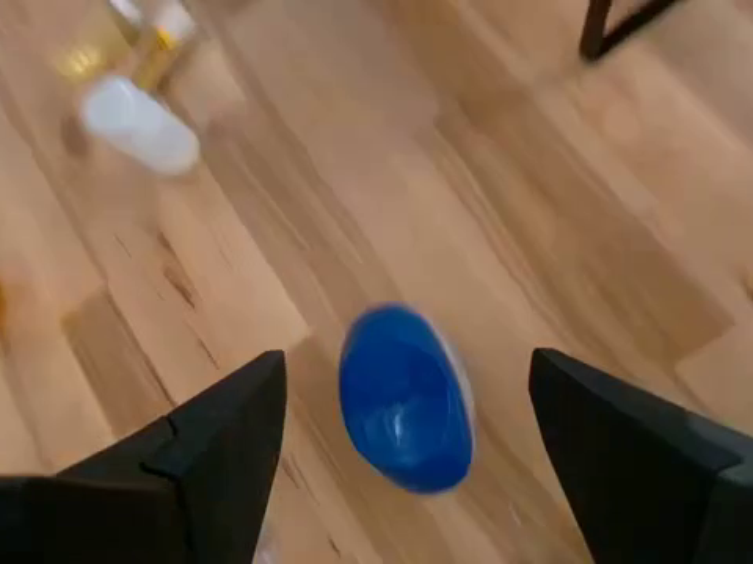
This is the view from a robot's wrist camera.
**Question:** If the small white bottle at (x=126, y=118) were pushed sideways toward the image's nearest edge, would it go right or left?
**Answer:** left

**Question:** Relative to the gripper in the camera image, which side does the small white bottle at (x=126, y=118) occupy, right or left?
**Answer:** left

